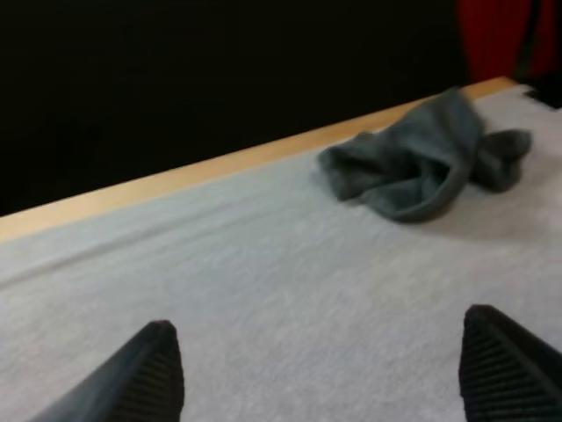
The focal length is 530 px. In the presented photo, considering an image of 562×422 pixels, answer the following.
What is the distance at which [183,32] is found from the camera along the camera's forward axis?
86.8 cm

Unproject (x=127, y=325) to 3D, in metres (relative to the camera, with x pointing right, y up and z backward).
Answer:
(-0.158, -0.102, -0.521)

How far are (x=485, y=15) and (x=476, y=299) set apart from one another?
670 millimetres

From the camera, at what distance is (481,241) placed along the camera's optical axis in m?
0.58

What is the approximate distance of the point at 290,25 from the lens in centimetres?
90.7

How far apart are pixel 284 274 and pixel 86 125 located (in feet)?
1.78

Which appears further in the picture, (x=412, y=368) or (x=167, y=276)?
(x=167, y=276)

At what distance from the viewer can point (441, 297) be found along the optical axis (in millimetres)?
520

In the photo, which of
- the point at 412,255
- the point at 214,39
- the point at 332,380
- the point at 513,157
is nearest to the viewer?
the point at 332,380

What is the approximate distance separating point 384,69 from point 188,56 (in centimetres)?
35.1

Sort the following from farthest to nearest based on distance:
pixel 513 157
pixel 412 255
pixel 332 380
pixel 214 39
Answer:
1. pixel 214 39
2. pixel 513 157
3. pixel 412 255
4. pixel 332 380

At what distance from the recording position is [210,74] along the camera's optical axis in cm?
90.7

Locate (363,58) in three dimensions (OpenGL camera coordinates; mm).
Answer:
(130, 289, -960)

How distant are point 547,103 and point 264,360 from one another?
62.2 cm

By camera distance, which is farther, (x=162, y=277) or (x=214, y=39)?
(x=214, y=39)

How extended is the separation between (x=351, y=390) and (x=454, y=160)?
27.8 cm

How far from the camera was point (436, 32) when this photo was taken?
3.209 ft

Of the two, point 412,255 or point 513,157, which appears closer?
point 412,255

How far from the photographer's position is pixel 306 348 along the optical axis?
48.4 centimetres

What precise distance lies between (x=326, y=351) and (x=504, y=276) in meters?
0.20

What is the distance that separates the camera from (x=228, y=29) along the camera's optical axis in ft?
2.89

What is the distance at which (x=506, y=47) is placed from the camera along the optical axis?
102.3cm

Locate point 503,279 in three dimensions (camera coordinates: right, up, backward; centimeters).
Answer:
(21.0, -5.8, -53.3)
